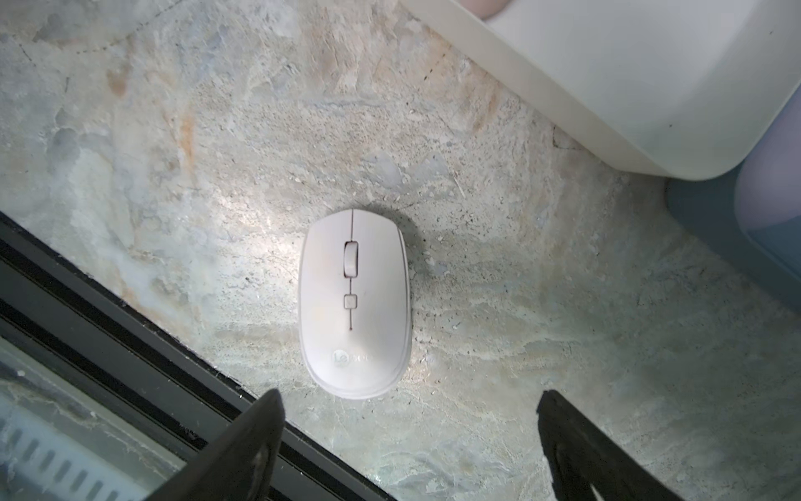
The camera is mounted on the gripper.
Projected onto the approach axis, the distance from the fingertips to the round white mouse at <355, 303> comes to 5 cm.
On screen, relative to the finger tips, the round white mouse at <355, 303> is higher.
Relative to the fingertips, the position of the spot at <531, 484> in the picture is lower.
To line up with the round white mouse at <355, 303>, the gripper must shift left.
